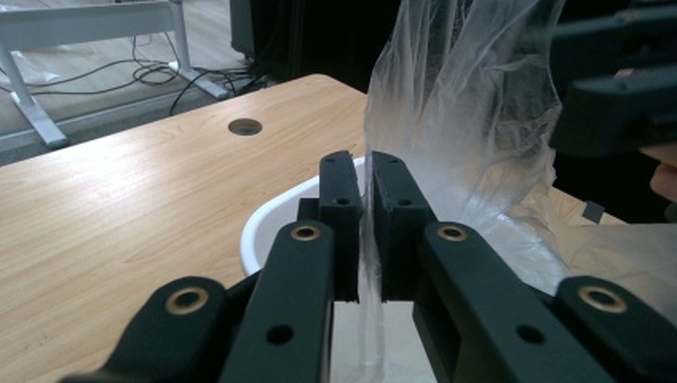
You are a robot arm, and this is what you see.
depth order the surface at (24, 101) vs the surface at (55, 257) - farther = the surface at (24, 101)
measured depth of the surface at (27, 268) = 11.5 inches
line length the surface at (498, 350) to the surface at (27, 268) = 14.9 inches
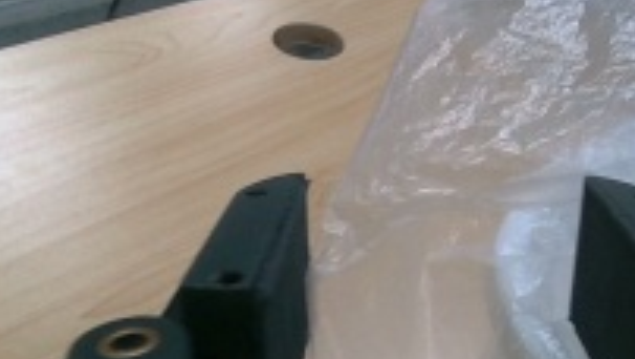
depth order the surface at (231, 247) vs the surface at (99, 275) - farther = the surface at (99, 275)
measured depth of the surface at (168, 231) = 13.0 inches
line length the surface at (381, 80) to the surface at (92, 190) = 7.7 inches
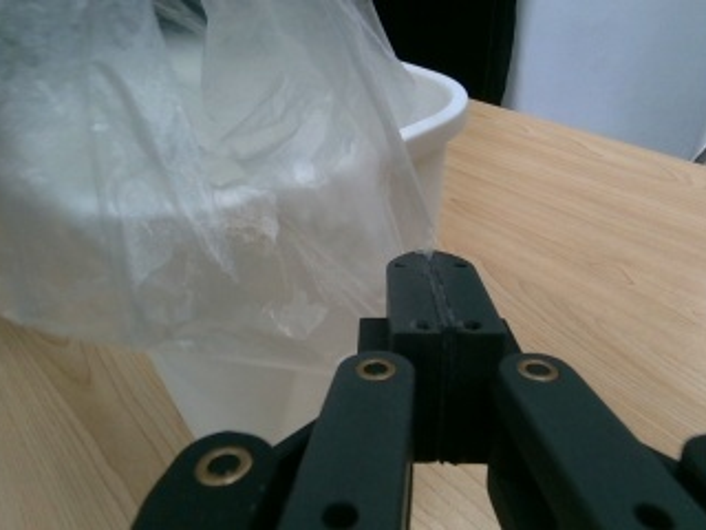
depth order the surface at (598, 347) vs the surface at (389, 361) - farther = the surface at (598, 347)
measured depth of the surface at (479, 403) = 3.1 inches
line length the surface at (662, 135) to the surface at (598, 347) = 66.0 inches
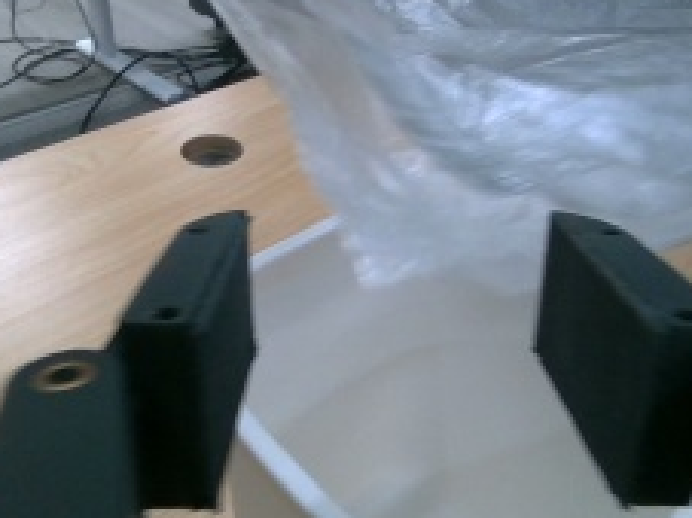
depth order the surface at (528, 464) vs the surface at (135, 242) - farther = the surface at (135, 242)
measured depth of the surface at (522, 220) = 6.4 inches
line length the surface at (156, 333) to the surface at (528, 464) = 8.6 inches
